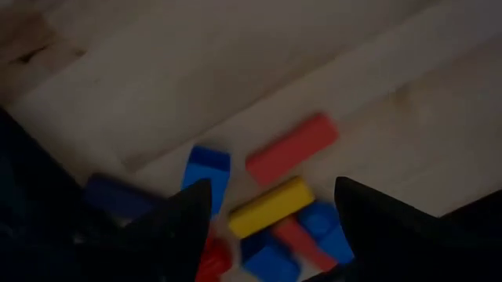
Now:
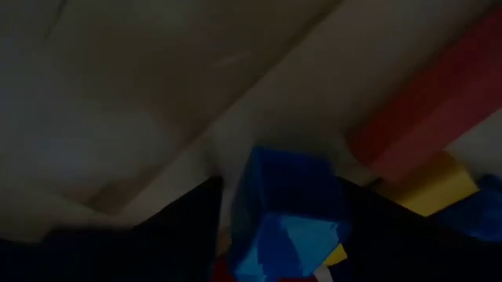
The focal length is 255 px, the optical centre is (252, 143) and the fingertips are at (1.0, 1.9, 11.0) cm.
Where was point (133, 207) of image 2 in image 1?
[144, 171]
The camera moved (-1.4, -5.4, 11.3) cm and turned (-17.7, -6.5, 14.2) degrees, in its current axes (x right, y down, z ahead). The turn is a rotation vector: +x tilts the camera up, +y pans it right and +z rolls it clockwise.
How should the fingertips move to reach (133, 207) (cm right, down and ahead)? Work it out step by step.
Same point in image 1: (144, 171)
Lens distortion: small
Corrected for the turn = (144, 171) rotated by (17.7, 6.5, -14.2) degrees = (177, 114)
Parallax in y = 114 - 207 = -93 px
Pixels from centre = 114 - 143 = -29 px
Depth = (focal length * move down - pixels from centre * move ahead) / parallax = (255 * (-5.4) - (-29) * 11.3) / (-93) = (-1377 - (-327.7)) / (-93) = -1049.3 / (-93) = 11.3 cm
Right of the camera = (x - centre x) * depth / focal length = (133 - 252) * 11.3 / 255 = -5.3 cm
Down from the camera = (y - centre y) * depth / focal length = (207 - 143) * 11.3 / 255 = 2.8 cm
From the fingertips = (right, down, depth) - fingertips = (-5.3, 2.8, 11.3) - (1.0, 1.9, 11.0) = (-6.3, 0.9, 0.3) cm
Is that point where the fingertips would close? no
